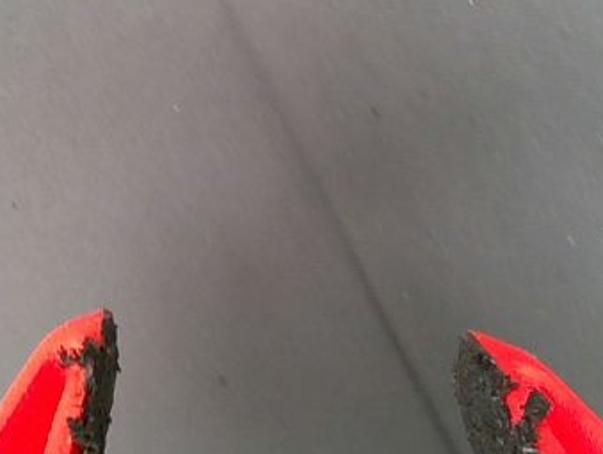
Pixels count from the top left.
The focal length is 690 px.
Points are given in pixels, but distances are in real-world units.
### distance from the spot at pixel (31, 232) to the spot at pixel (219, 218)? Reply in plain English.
Between the spot at pixel (31, 232) and the spot at pixel (219, 218), the distance is 4.8 cm.

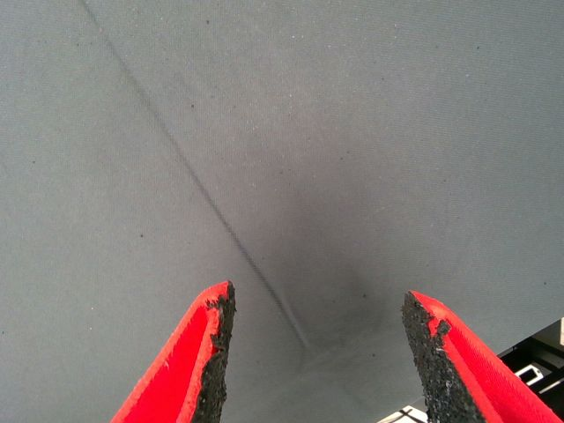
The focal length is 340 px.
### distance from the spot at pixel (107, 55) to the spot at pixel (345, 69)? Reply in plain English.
Between the spot at pixel (107, 55) and the spot at pixel (345, 69), the distance is 12.5 cm.

